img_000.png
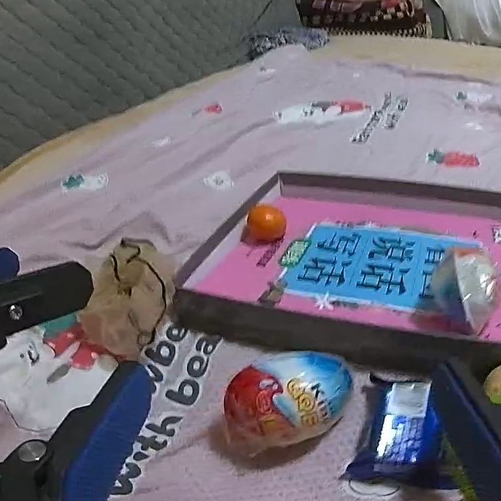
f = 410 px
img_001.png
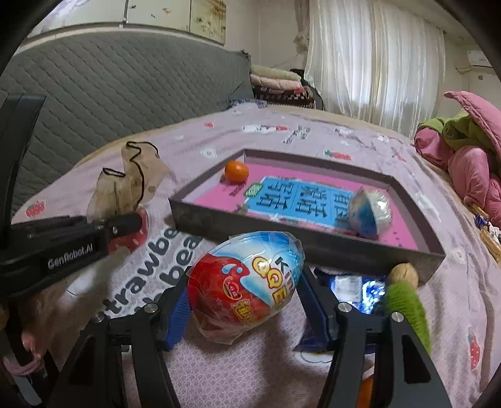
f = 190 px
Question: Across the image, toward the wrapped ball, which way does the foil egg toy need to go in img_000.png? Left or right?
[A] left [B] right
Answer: B

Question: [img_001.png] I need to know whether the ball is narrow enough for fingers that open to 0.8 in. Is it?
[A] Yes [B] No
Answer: B

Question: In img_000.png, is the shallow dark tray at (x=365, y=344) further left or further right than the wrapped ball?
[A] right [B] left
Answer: B

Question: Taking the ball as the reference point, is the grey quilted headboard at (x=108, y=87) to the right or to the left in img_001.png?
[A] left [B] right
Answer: A

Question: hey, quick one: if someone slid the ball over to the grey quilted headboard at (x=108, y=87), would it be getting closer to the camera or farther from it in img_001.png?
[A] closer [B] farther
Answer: B

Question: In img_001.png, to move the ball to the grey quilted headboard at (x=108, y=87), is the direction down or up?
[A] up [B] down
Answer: A

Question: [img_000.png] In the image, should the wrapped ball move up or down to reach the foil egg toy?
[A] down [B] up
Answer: A

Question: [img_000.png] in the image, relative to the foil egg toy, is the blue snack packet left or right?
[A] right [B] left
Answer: A

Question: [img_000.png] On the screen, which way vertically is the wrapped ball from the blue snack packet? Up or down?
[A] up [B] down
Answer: A

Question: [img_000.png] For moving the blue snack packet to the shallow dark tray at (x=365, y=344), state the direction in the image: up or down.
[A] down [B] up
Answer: B

